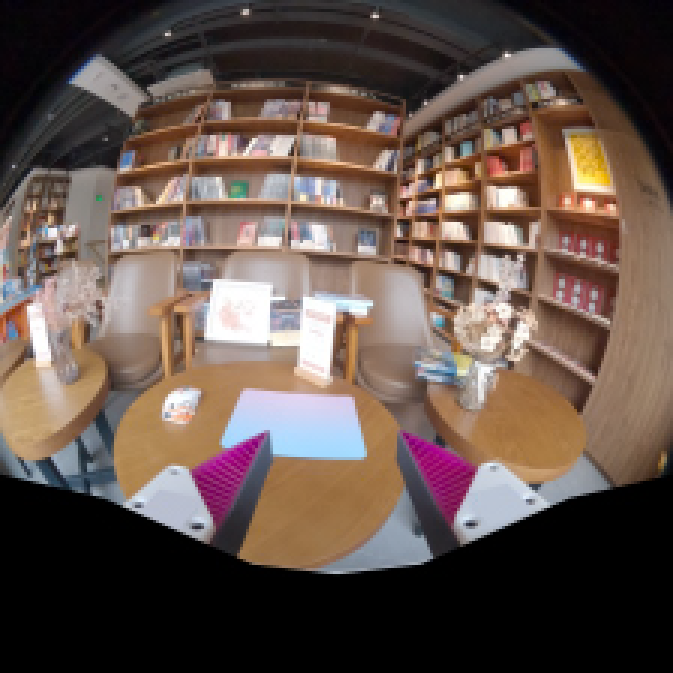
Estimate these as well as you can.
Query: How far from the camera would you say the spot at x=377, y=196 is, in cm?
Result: Maybe 199.3 centimeters.
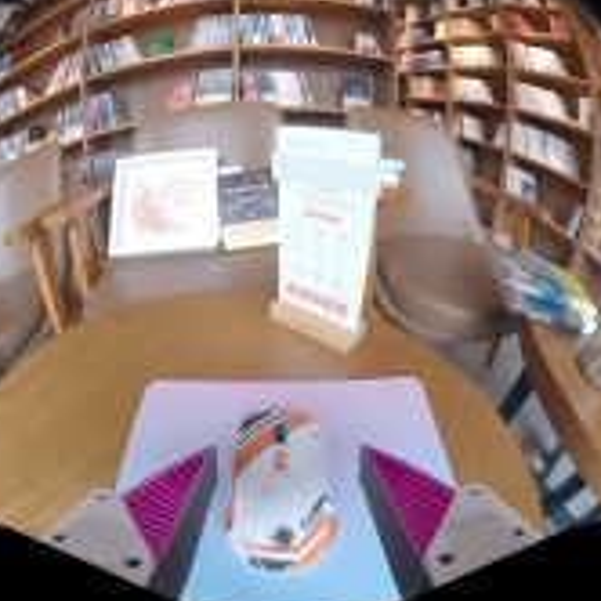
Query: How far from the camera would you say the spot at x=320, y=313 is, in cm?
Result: Maybe 34.2 centimeters.
